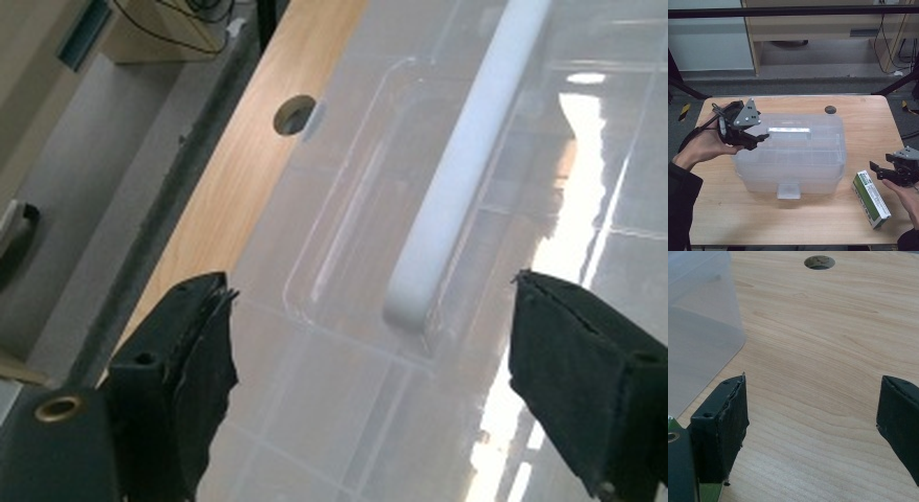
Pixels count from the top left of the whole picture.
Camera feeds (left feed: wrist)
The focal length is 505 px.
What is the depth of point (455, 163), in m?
0.134
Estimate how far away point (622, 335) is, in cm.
7.6
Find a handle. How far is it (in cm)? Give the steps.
Pixel: (462, 175)
Edge pixels: (443, 151), (484, 167)
Apparent size = sqrt((484 - 443)^2 + (167 - 151)^2) = 44 px
True size ≈ 1.2 cm
Distance = focal length * true size / apparent size = 505 * 1.2 / 44 = 13.8 cm
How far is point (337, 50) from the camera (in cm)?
51.4
